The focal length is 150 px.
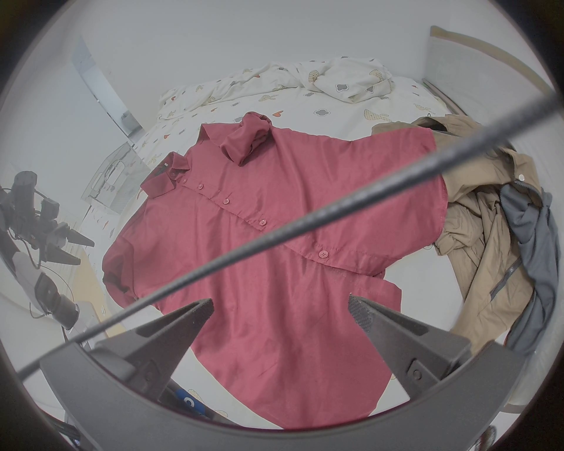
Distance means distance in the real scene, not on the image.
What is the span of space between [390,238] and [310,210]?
0.12 metres

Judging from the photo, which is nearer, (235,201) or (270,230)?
(270,230)

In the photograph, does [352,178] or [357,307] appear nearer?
[357,307]

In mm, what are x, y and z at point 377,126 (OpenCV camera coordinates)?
(192, -197, 237)

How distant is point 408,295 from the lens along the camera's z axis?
150mm

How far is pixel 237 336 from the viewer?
0.516 ft

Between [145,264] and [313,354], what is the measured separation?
0.33 m

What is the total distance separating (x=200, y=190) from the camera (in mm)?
303

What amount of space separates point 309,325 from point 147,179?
0.53 m

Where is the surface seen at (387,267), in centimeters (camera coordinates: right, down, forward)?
(13.2, 5.0, 16.2)

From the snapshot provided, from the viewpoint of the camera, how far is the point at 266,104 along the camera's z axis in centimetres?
48.2

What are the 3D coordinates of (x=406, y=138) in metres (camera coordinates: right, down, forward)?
(0.207, -0.145, 0.185)

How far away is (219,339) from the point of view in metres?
0.16

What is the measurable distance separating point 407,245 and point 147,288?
1.333ft

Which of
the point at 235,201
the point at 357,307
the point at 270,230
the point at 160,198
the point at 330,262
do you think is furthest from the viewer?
the point at 160,198

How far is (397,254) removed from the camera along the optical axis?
6.08 inches

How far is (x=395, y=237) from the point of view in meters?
0.16

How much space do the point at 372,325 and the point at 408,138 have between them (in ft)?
0.92

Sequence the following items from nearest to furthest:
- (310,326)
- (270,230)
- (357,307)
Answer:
1. (357,307)
2. (310,326)
3. (270,230)

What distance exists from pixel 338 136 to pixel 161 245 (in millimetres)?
454

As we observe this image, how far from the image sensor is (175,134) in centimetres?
57.6

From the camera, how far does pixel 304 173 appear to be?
0.26 m

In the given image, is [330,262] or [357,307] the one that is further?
[330,262]
